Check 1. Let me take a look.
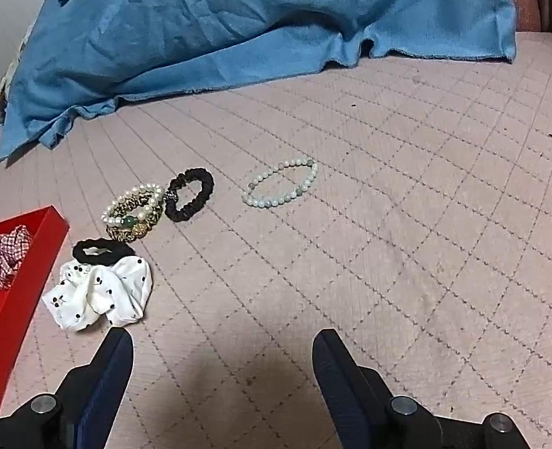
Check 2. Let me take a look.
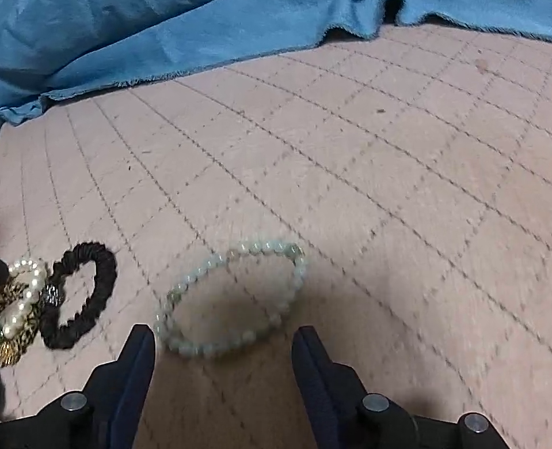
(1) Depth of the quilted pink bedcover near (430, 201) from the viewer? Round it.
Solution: About 6 inches
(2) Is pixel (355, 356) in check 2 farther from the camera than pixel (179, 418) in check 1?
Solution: No
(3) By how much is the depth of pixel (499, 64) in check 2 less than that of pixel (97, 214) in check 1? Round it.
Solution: 6 inches
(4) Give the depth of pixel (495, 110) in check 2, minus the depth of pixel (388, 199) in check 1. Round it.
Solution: -4 inches
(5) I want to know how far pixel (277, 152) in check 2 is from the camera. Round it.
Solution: About 7 inches
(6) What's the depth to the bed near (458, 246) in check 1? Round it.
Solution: About 9 inches
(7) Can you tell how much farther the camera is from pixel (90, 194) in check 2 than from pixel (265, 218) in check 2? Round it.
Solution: About 2 inches
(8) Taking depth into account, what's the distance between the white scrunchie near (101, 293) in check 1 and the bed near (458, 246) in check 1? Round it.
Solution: About 10 inches
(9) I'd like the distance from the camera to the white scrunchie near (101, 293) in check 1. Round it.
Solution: About 9 inches
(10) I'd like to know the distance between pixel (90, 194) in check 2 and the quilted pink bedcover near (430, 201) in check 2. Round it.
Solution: About 8 inches
